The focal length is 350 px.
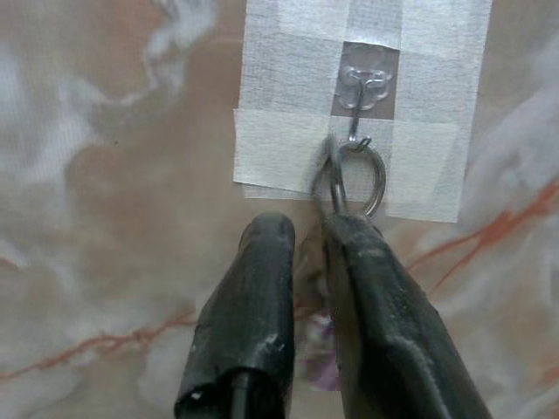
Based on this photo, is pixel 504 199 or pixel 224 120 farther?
pixel 504 199

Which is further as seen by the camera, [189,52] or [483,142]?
[483,142]

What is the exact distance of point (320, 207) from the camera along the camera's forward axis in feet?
0.464

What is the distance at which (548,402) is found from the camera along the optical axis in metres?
0.219

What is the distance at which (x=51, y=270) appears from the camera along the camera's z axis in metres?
0.136

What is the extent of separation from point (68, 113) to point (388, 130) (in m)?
0.113

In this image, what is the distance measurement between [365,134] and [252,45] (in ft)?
0.169

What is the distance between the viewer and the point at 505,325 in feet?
0.607

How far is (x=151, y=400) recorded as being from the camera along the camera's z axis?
0.170 meters

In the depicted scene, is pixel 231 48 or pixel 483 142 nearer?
pixel 231 48

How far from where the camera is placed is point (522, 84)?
0.134 metres

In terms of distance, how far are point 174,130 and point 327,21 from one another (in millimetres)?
64

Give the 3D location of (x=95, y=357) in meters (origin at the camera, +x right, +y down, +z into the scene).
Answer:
(-0.080, 0.068, 0.155)

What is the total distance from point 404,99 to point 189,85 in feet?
0.254

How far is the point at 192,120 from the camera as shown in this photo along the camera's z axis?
123 millimetres

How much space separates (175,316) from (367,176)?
101 millimetres

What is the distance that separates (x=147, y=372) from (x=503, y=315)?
0.181 metres

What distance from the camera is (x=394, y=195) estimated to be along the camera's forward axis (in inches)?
5.66

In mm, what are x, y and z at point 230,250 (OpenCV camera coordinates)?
(-19, 19, 144)

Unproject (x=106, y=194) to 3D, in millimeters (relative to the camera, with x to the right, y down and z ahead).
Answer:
(-62, -4, 128)

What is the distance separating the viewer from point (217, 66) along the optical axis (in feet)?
0.385
